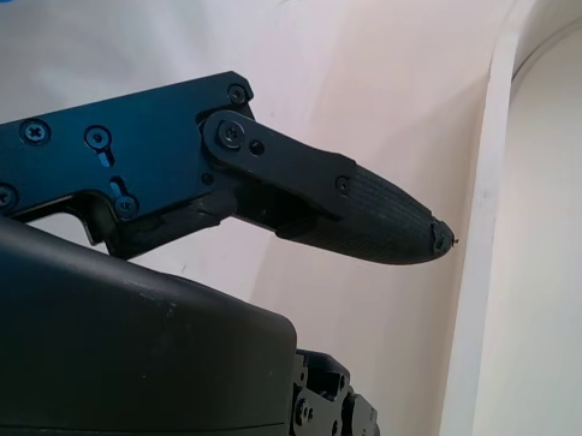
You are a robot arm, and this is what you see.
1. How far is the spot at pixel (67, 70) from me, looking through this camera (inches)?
9.8 inches
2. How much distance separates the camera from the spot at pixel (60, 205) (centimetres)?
7.6 centimetres
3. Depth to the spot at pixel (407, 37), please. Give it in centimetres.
61.7 centimetres
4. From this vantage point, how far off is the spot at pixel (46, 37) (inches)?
9.2 inches
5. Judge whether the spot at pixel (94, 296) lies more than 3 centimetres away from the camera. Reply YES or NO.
YES
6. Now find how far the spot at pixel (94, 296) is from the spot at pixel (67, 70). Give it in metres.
0.231 metres
